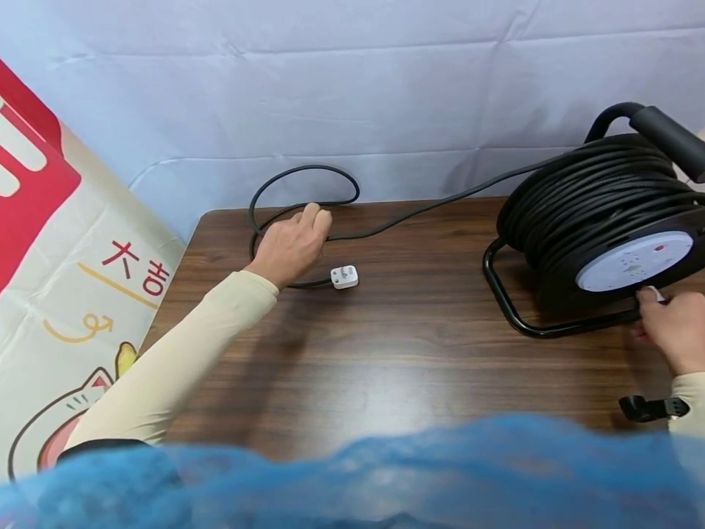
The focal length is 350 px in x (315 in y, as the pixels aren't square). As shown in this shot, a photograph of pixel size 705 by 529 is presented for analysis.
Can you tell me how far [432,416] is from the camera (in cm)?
48.3

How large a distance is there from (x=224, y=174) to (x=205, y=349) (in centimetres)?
45.9

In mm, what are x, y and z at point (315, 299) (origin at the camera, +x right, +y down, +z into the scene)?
(-66, 70, 643)

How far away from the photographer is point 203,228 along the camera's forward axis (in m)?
0.85

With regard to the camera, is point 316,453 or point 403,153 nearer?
point 316,453

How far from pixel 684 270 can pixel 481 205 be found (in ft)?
1.17

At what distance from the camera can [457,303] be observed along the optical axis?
0.59 m

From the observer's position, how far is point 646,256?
1.260ft

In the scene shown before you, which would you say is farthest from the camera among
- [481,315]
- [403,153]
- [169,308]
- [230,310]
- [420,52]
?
[169,308]

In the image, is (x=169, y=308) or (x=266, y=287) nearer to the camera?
(x=266, y=287)

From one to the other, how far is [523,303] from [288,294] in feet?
1.33

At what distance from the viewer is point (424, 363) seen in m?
0.54

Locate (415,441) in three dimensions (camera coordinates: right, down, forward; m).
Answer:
(0.085, 0.264, 0.469)

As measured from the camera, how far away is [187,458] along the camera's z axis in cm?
50.0

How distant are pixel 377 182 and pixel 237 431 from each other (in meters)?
0.53

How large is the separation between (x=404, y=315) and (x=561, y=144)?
42.2cm

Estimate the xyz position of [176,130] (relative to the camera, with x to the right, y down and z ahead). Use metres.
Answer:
(-0.306, -0.260, 0.625)

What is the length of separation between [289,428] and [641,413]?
438mm

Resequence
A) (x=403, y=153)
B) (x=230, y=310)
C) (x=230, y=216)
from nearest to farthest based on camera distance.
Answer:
(x=230, y=310) → (x=403, y=153) → (x=230, y=216)

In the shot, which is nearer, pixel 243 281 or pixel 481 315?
pixel 243 281

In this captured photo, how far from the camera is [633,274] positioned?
42.5 centimetres

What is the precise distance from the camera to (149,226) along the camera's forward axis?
0.75 m

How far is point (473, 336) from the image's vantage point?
1.791 feet
